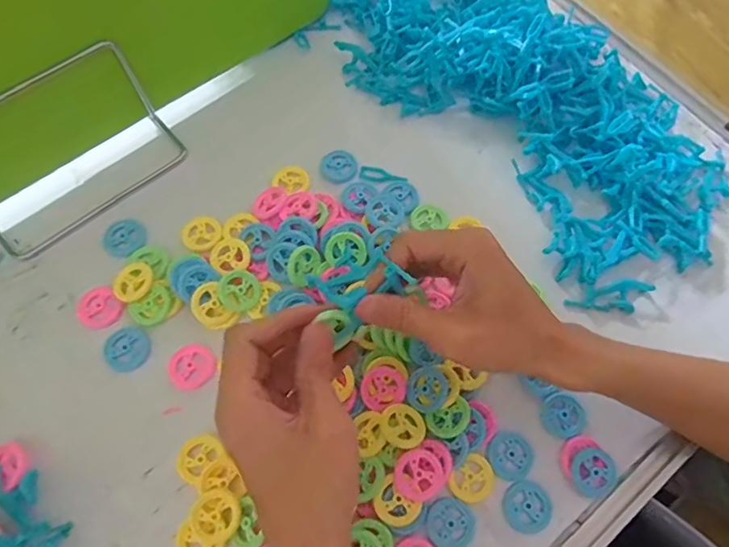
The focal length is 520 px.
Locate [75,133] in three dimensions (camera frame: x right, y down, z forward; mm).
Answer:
(-229, -111, 432)

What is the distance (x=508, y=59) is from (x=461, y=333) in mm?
259

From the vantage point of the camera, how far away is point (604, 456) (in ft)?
1.08

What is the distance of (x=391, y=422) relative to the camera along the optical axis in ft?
1.09

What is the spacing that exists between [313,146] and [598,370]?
0.33 m

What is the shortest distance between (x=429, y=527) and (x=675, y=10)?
131.3cm

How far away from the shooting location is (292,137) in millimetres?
494

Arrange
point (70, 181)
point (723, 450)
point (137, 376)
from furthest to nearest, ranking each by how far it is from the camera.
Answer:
point (70, 181) > point (137, 376) > point (723, 450)

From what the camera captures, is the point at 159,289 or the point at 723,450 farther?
the point at 159,289

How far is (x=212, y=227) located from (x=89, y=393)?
0.14m

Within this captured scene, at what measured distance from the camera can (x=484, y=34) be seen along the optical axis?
1.391 feet

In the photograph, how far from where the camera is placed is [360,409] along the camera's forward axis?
1.139ft

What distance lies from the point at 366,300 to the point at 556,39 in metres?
0.29

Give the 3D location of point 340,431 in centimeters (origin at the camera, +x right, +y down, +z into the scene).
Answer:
(-1.1, 7.7, 25.5)

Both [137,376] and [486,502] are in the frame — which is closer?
[486,502]

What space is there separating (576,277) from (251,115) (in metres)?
0.31

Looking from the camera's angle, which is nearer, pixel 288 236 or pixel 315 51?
pixel 288 236

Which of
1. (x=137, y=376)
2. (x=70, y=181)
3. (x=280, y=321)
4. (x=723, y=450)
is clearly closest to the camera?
(x=280, y=321)

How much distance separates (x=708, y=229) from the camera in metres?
0.39

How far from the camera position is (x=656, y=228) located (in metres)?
0.40

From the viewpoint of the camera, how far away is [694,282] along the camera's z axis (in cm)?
38.5

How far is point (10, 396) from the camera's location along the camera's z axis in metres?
0.36

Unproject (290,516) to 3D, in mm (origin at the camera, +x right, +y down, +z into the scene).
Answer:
(-33, 109, 236)
